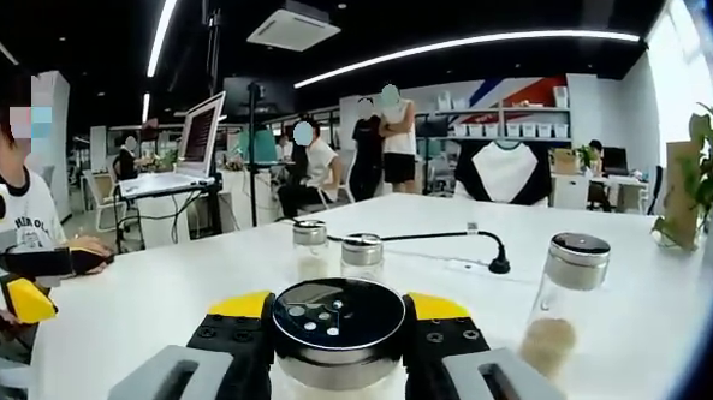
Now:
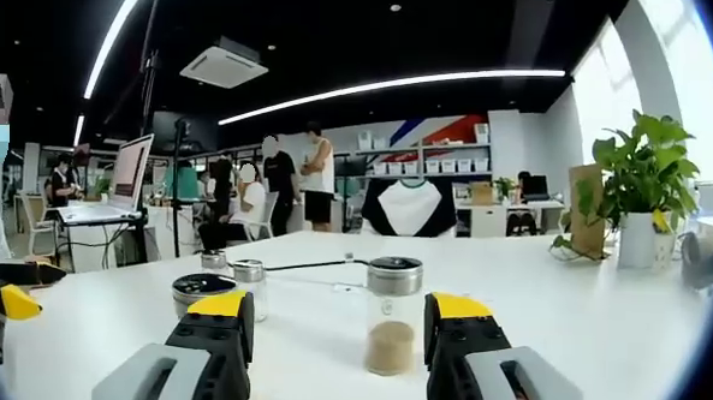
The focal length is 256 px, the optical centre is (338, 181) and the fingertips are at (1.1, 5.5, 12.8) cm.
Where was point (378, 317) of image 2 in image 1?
[535, 313]
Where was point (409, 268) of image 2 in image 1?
[599, 252]
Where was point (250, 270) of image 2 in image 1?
[367, 250]
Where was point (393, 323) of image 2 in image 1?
[553, 321]
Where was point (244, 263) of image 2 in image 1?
[358, 239]
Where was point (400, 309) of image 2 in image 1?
[562, 304]
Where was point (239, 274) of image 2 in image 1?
[350, 254]
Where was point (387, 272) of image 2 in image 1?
[577, 255]
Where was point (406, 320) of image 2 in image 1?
[569, 318]
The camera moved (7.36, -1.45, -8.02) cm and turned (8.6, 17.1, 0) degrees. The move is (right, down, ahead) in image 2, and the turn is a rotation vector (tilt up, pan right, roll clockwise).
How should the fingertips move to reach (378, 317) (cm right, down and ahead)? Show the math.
In image 1: (535, 313)
Lens distortion: too large to triangulate
Depth: about 21.4 cm
Right of the camera: about 3.7 cm
Down from the camera: about 12.8 cm
Offset = (right, down, depth) - fingertips = (3.7, 12.8, 21.4) - (1.1, 5.5, 12.8) = (2.6, 7.3, 8.6) cm
Between the fingers? no
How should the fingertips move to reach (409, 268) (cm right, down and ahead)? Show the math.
In image 1: (599, 252)
Lens distortion: too large to triangulate
Depth: about 21.4 cm
Right of the camera: about 6.4 cm
Down from the camera: about 7.8 cm
Offset = (right, down, depth) - fingertips = (6.4, 7.8, 21.4) - (1.1, 5.5, 12.8) = (5.3, 2.3, 8.6) cm
Between the fingers? no
